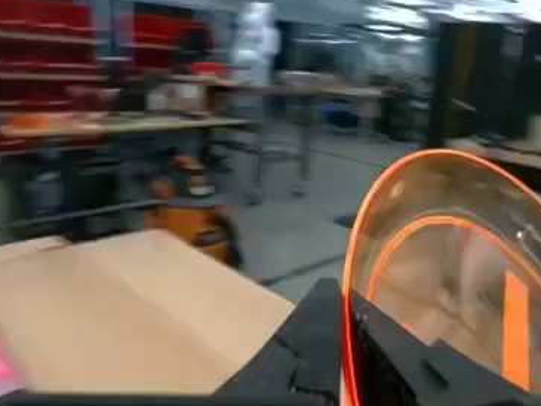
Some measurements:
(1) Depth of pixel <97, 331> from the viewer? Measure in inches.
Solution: 12.3
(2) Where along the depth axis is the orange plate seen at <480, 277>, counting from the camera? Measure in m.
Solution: 0.156
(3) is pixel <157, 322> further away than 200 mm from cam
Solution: yes
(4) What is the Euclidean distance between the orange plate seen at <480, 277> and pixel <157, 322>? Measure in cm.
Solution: 23.1
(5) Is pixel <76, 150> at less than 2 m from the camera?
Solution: no
